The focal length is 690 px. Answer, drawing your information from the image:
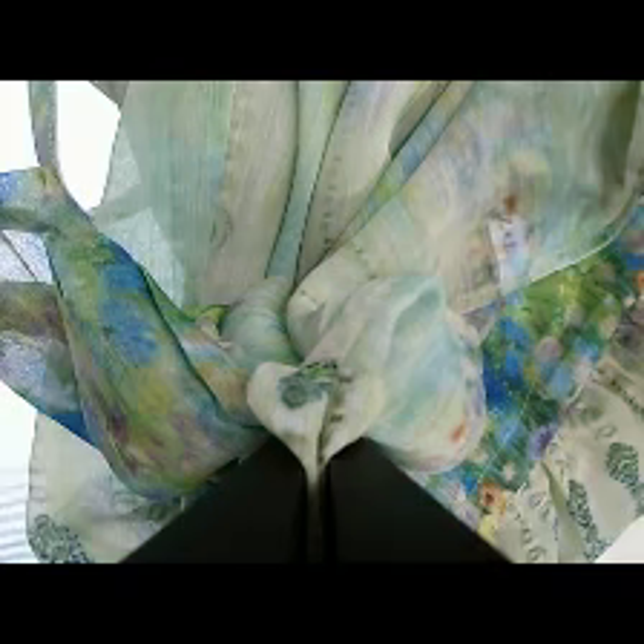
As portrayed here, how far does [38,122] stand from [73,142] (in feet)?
0.040

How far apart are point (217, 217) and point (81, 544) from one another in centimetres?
13.3

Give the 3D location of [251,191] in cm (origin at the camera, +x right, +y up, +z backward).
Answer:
(-1.8, 5.1, -25.0)

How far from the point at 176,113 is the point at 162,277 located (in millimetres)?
57

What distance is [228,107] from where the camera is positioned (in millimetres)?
239

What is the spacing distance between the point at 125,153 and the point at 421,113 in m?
0.110

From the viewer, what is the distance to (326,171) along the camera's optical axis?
25.0 centimetres

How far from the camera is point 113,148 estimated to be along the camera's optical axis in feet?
0.775

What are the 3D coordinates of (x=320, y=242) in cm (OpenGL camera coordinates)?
(0.7, 3.3, -25.6)

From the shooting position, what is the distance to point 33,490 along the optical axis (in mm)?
257

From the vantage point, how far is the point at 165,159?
0.241 meters

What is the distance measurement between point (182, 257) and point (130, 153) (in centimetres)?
4.0

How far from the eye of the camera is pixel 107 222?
9.53 inches

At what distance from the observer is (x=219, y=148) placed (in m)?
0.244

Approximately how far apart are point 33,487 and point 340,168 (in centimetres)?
16.4

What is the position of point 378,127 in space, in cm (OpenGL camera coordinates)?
(2.8, 7.4, -24.9)

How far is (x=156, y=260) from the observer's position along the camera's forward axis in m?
0.249

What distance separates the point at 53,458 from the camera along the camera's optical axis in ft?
0.837
